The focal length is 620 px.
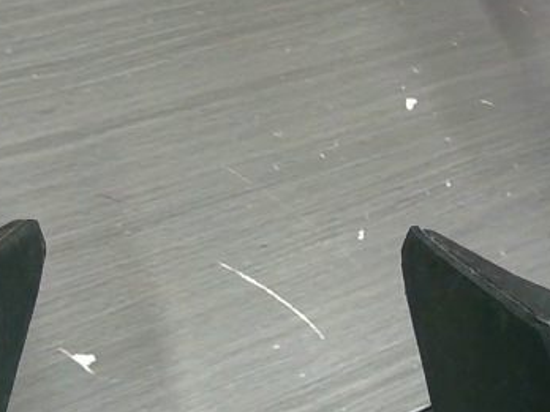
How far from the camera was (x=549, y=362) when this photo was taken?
8.6cm

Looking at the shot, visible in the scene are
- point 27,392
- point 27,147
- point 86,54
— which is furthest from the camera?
point 86,54

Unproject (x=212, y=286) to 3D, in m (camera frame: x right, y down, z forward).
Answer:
(-0.038, 0.048, 0.375)

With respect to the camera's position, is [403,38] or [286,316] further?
[403,38]

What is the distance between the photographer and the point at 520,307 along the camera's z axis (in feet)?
0.319

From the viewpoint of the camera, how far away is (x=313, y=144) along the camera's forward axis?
1.365ft

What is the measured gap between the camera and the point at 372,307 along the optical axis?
15.94 inches

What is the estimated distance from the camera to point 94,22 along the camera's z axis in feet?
1.262

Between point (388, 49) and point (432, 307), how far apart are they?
1.147 ft

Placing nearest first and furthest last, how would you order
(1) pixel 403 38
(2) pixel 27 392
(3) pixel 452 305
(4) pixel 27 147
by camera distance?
(3) pixel 452 305 → (2) pixel 27 392 → (4) pixel 27 147 → (1) pixel 403 38

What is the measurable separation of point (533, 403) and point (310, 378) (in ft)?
0.990

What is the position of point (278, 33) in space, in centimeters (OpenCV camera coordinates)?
(0.2, -12.0, 42.5)

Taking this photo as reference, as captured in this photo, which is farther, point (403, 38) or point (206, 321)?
point (403, 38)

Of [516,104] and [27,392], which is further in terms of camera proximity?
[516,104]

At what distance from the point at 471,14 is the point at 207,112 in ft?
0.759

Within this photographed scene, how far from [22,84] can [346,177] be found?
0.707ft

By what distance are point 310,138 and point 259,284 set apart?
104 millimetres

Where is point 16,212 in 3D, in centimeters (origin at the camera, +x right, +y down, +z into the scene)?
(-14.9, 0.4, 34.7)

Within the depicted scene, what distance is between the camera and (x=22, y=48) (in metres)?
0.367

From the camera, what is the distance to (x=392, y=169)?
431mm

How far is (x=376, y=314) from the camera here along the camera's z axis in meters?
0.405

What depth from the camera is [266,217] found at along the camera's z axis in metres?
0.395

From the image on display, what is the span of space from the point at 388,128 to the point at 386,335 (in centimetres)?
14.0
